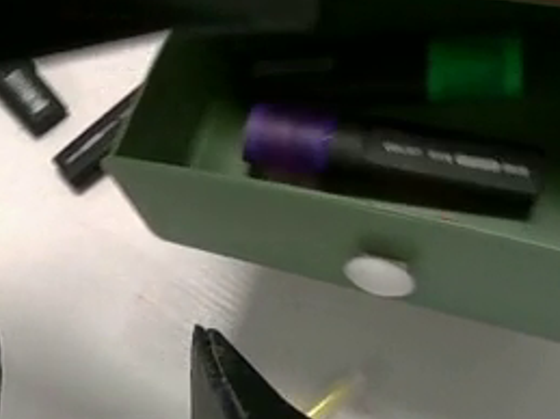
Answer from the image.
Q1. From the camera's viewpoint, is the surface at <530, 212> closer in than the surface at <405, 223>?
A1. no

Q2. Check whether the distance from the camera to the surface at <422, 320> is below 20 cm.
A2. no

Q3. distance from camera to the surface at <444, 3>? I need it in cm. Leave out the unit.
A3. 33.2

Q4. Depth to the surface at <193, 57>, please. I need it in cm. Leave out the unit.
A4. 32.0

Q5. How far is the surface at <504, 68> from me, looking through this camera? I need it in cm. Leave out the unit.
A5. 32.2

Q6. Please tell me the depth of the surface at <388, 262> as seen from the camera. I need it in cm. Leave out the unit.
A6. 26.9

